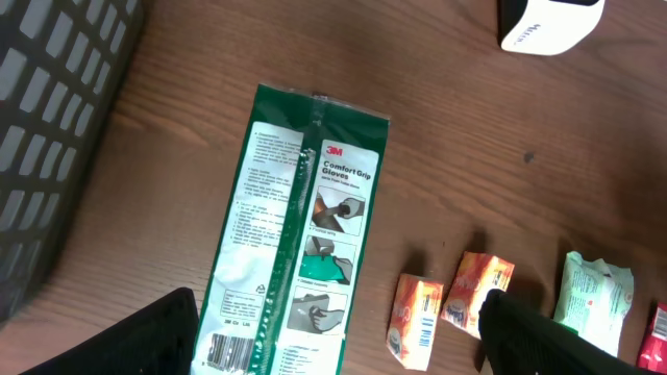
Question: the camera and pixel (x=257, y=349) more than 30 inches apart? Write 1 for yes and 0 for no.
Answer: 0

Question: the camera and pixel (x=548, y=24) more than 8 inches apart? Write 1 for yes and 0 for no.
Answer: 1

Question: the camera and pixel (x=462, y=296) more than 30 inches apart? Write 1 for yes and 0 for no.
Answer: 0

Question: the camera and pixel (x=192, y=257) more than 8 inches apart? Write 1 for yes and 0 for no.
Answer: 1

